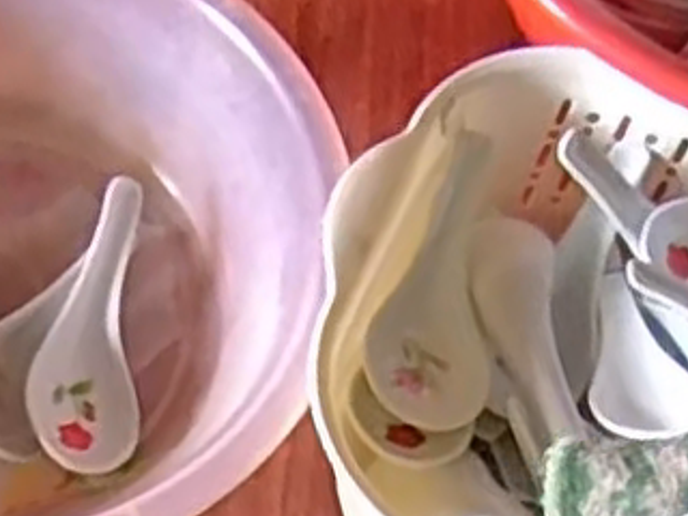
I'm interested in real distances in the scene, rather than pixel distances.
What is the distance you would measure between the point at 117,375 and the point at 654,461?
25.6cm

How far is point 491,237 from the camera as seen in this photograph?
0.54 metres

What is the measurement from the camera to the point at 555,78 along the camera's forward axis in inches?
21.48

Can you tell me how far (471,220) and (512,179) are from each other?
0.04 meters

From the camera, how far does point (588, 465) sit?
33.3cm

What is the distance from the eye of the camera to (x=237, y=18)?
54.3 cm

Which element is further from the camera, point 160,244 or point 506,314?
point 160,244

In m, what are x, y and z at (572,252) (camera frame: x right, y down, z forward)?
(0.088, -0.002, 0.543)

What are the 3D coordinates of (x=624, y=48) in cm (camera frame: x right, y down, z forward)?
(10.6, -8.0, 54.0)

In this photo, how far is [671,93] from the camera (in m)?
0.54

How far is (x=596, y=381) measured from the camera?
1.688 ft

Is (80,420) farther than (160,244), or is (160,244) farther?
(160,244)

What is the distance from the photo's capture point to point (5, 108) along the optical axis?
1.946 feet

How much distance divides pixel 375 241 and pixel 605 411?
103 mm

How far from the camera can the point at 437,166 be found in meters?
0.53

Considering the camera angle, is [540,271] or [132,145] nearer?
[540,271]

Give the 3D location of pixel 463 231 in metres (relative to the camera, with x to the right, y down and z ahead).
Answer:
(0.046, -0.010, 0.543)

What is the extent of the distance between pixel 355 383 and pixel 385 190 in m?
0.07

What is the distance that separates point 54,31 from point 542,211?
0.724 feet

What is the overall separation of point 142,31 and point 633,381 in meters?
0.24

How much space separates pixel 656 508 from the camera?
318 mm
